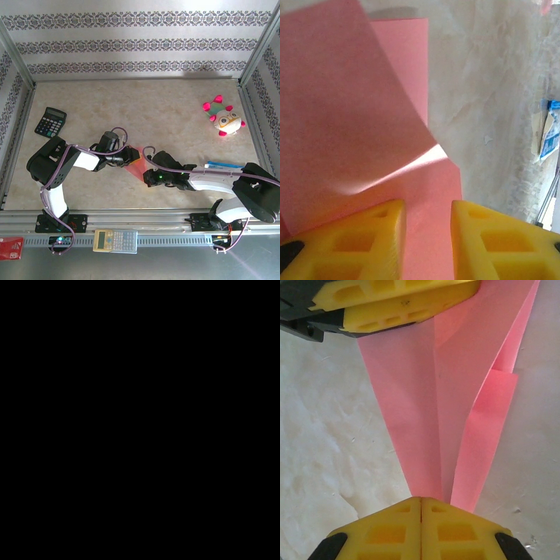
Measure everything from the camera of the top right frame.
Q: Relative to the TCP, is the paper near (x=309, y=116) off to the right? Format: JSON
A: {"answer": false}
Q: In the picture from the camera on the wrist, what's the up/down difference between the paper near (x=309, y=116) and the gripper's direction line? I need it in cm. Format: JSON Use signs: + is down.
A: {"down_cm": -4.3}
